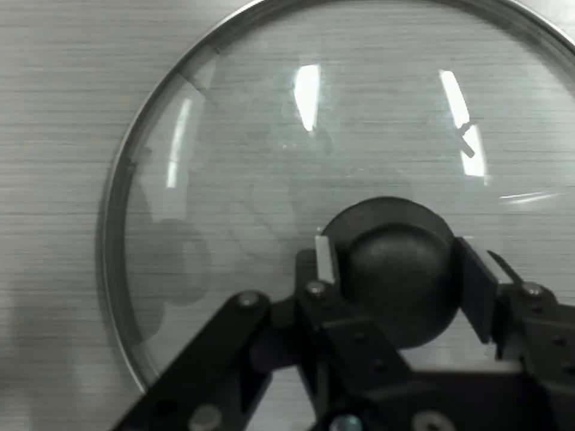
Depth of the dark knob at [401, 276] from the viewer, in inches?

~6.0in

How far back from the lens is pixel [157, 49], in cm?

~20.5cm

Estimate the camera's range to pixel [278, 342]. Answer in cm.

~11.8cm

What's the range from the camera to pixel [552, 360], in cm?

~8.8cm

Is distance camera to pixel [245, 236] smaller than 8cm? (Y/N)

N

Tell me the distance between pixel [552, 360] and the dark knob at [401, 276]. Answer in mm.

~66mm

